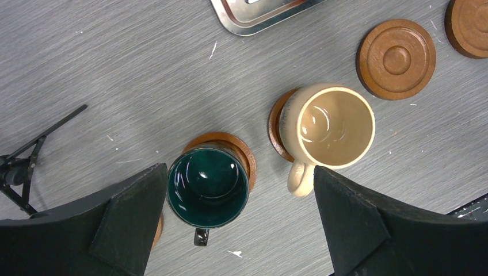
does the tool need to go right to center on the beige cup at (327, 116) Answer: Yep
Tell me which way, left or right, the TCP should go for the dark green cup at (209, 180). Answer: Left
The dark green cup at (209, 180) — how far ahead of the fingertips along the approach axis? Answer: 9.5 centimeters
In this wrist-cam shot, is the coaster at (395, 60) right of the fingers? Answer: Yep
How far away along the pointing direction is the beige cup at (327, 116) from the gripper fingertips? Answer: 15.8 centimeters
What is the depth gap between the gripper fingertips and the coaster at (395, 60), along the approach direction only? Answer: 22.5 centimeters
